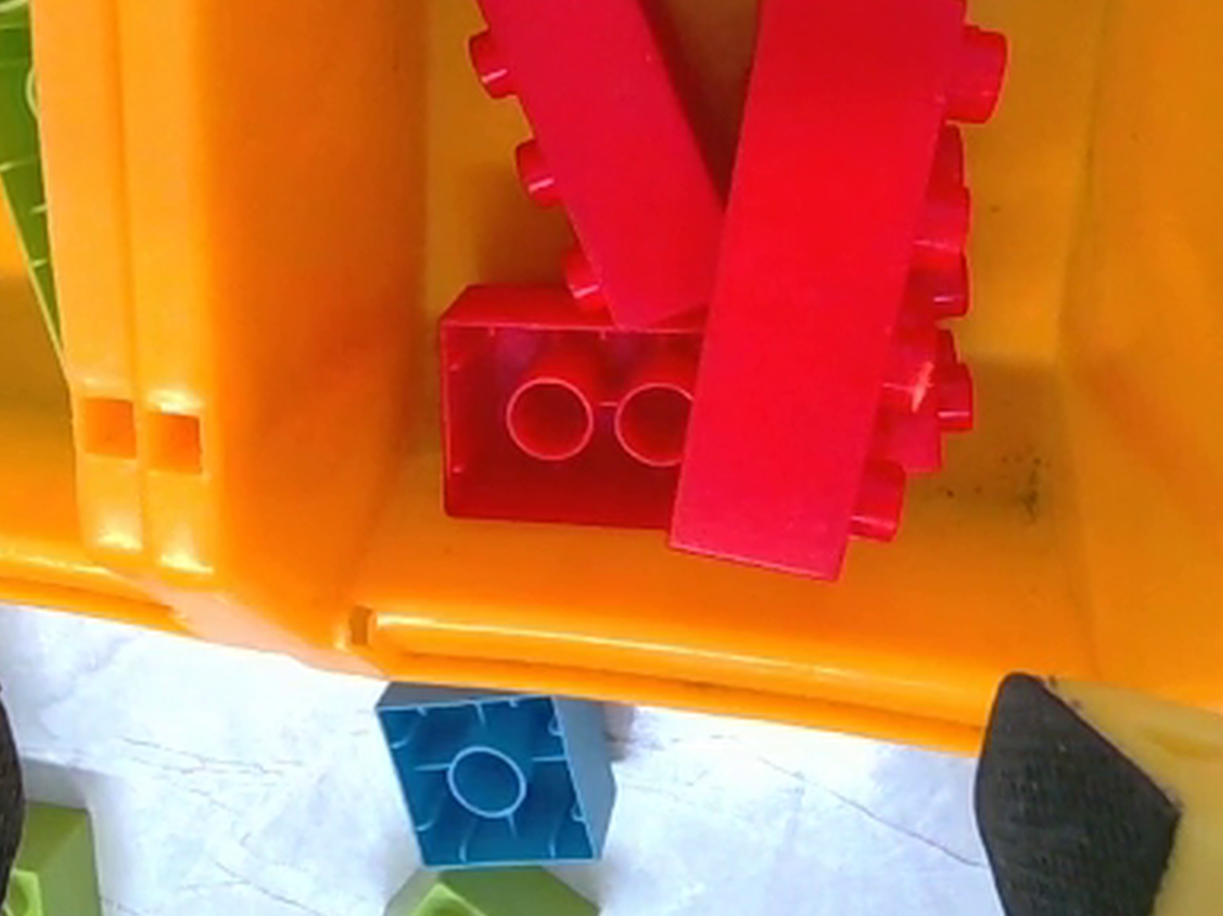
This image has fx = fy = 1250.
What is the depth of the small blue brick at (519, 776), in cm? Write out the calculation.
Physical size ≈ 3.7 cm
Opposite edges: (397, 776), (613, 776)
Size in the image = 613 - 397 = 216 px
Distance = focal length · physical size / size in the image = 1250 · 3.7 / 216 = 21.4 cm
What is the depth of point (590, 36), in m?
0.159
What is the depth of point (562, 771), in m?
0.209
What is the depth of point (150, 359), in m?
0.136
